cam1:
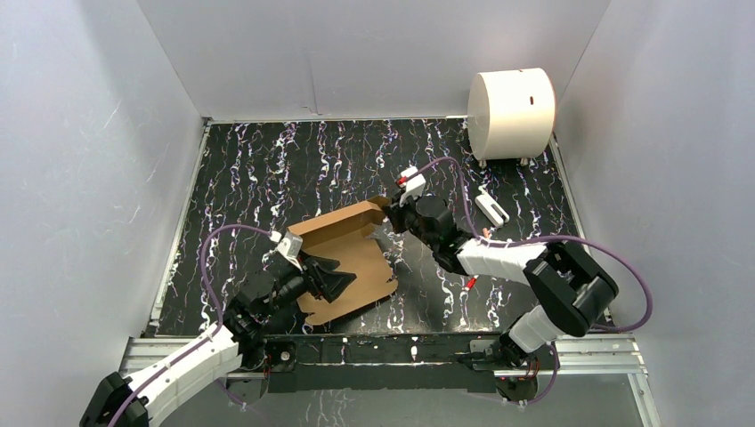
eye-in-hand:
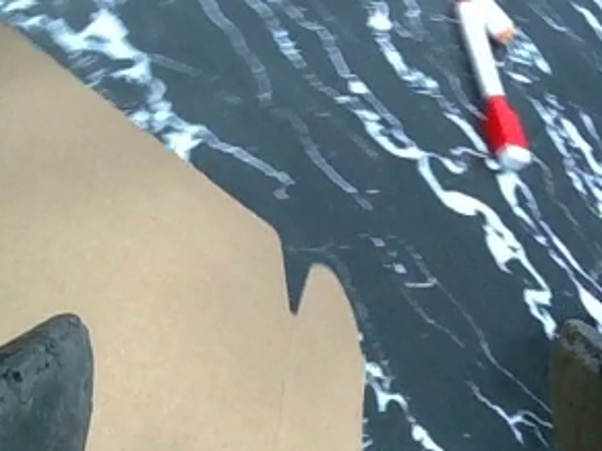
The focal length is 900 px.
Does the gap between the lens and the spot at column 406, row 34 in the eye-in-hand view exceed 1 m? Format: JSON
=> {"estimate": false}
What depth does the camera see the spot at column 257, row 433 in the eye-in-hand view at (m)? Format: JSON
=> {"estimate_m": 0.283}
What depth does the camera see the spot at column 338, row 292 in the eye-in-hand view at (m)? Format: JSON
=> {"estimate_m": 0.335}
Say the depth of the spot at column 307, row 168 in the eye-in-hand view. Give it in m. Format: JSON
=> {"estimate_m": 0.360}
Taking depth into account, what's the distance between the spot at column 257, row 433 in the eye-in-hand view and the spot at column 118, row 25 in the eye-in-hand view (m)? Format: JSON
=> {"estimate_m": 0.161}
